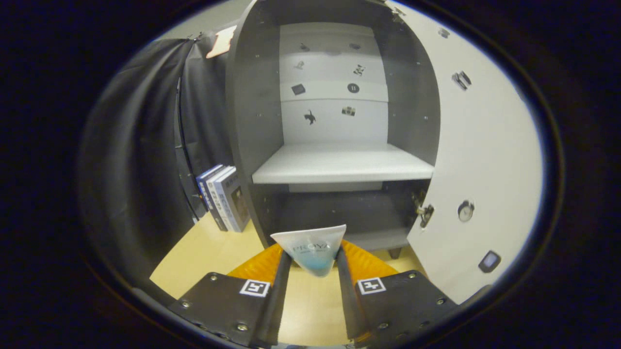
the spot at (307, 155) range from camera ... 34cm.
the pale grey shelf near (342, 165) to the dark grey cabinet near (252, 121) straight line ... 18cm.
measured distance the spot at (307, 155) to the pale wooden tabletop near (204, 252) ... 50cm.
